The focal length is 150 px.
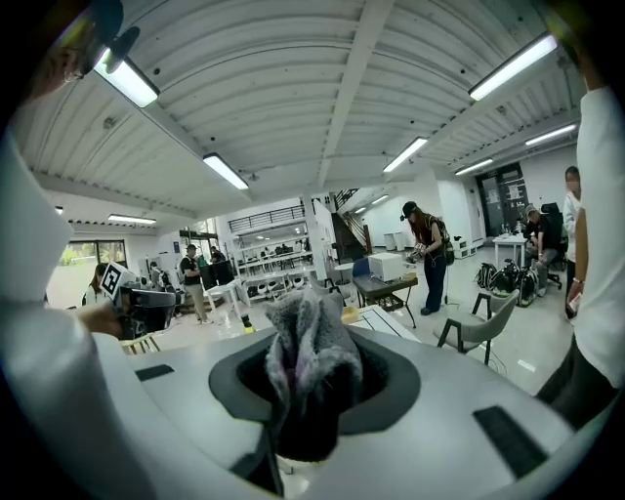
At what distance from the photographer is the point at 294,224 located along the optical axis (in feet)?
13.063

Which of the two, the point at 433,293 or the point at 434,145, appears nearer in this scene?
the point at 433,293

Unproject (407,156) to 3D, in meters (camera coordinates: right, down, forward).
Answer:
(1.771, -1.848, 2.275)

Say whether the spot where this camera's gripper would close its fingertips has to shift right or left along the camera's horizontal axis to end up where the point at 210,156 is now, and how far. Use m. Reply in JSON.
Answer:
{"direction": "left", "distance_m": 1.318}

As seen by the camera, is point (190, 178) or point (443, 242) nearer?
point (443, 242)

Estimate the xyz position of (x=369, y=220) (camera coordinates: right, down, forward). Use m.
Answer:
(2.145, -1.287, 5.611)

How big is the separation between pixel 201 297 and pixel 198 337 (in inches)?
36.84

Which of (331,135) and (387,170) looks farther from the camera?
(387,170)

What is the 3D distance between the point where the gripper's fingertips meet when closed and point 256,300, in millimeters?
4202

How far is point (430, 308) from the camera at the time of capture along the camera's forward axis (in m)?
1.699

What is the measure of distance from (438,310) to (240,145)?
3907mm

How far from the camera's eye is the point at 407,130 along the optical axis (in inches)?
79.34

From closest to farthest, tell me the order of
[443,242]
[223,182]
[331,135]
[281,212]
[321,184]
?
[443,242] < [331,135] < [223,182] < [321,184] < [281,212]

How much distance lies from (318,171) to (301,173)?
0.449 m

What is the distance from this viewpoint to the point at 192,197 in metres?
2.833

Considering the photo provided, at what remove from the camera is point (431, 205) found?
381.1 cm

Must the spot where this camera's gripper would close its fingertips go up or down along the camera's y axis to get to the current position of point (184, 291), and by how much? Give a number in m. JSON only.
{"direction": "down", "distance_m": 0.859}

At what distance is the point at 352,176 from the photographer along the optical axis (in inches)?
155.06

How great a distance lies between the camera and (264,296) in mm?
3594

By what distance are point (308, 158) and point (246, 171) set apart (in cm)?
128.7

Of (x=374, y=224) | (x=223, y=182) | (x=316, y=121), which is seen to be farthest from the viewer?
(x=374, y=224)

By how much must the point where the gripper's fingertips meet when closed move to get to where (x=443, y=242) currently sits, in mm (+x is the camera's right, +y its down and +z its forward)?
(1659, -180, 1442)

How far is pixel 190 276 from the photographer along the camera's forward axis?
2.582 m

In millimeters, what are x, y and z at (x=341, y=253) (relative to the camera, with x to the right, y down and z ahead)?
(700, 27, 4003)

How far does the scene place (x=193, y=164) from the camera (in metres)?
1.805

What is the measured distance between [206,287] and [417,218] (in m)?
3.694

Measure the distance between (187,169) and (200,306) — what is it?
275.2 cm
